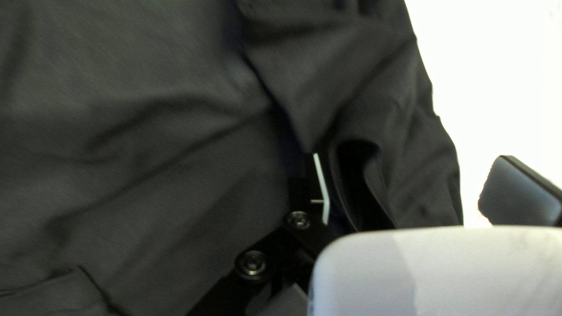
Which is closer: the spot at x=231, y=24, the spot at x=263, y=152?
The spot at x=231, y=24

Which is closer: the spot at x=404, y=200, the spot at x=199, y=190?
The spot at x=199, y=190

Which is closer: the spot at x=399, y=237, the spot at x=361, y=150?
The spot at x=399, y=237

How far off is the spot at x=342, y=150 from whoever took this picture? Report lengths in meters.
About 0.195 meters

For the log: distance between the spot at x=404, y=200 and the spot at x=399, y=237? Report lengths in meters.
About 0.199 meters

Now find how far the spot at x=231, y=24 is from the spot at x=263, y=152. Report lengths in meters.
About 0.086 meters

